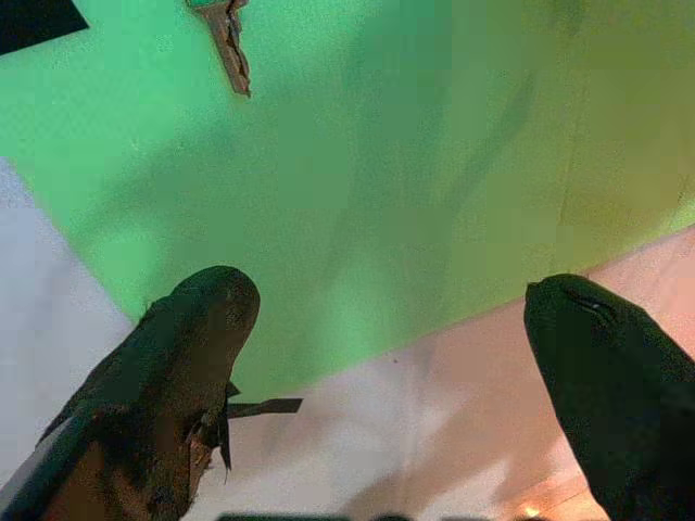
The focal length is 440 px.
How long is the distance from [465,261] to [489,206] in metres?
0.040

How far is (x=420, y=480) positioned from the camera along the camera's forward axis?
0.467m

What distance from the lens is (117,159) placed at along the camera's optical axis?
181mm

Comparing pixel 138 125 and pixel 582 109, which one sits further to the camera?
pixel 582 109

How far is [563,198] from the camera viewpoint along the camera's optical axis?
11.39 inches

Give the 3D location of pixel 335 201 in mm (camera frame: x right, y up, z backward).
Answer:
(-8, 31, -229)

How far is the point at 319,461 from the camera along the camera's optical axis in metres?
0.374

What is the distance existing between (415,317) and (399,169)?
0.379 ft

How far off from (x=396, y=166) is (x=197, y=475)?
0.180 meters

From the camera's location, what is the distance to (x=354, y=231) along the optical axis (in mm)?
245

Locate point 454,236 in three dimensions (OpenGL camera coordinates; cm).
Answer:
(6.4, 1.5, -27.4)

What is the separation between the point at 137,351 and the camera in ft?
0.216

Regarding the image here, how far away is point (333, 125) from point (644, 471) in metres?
0.177

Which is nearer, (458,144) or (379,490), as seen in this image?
(458,144)

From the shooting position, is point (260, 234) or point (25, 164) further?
point (260, 234)

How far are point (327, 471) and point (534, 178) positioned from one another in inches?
11.61

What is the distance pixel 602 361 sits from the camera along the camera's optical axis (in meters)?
0.072

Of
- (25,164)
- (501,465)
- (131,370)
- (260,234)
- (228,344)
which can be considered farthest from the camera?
(501,465)

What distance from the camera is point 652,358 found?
2.57 inches

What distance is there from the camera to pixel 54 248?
0.634 feet

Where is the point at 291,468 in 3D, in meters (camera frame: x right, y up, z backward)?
(-0.049, -0.171, -0.365)

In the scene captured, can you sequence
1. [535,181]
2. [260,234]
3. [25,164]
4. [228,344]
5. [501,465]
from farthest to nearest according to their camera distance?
[501,465] → [535,181] → [260,234] → [25,164] → [228,344]

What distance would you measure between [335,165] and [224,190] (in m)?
0.054
